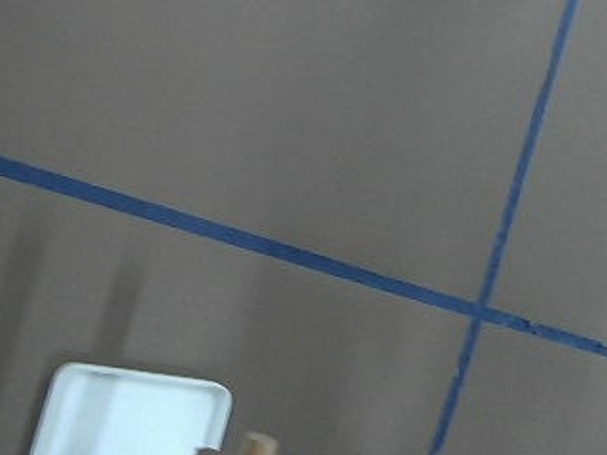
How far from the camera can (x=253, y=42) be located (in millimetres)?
511

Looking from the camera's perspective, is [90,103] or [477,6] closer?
[90,103]

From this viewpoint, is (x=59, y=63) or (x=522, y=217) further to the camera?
(x=522, y=217)

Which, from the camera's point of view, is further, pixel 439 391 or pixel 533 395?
pixel 533 395

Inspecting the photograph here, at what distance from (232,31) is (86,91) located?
9.4 centimetres

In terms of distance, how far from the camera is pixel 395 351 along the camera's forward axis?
1.960ft

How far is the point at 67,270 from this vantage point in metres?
0.476

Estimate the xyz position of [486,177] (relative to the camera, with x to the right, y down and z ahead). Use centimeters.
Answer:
(12.7, -3.5, 61.6)

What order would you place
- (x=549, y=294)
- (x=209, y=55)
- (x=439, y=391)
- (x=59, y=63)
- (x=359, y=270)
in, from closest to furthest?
1. (x=59, y=63)
2. (x=209, y=55)
3. (x=359, y=270)
4. (x=439, y=391)
5. (x=549, y=294)

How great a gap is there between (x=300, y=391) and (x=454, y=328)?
12.5 cm

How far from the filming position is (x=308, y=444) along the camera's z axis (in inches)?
22.55

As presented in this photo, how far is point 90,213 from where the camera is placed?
0.477 meters

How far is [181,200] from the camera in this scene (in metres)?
0.503

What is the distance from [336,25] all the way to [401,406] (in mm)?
258

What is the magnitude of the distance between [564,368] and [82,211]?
394mm

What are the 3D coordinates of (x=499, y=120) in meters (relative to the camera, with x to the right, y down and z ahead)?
(0.136, -0.075, 0.615)

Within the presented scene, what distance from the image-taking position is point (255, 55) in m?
0.513

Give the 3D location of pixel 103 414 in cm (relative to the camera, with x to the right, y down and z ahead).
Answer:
(-11.1, 10.4, 49.7)

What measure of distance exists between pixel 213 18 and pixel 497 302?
29.2 centimetres

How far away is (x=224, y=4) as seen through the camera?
0.498 m

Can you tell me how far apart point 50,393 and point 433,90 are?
304mm

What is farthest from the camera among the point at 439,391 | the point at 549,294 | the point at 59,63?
the point at 549,294

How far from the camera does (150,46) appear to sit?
48.0cm
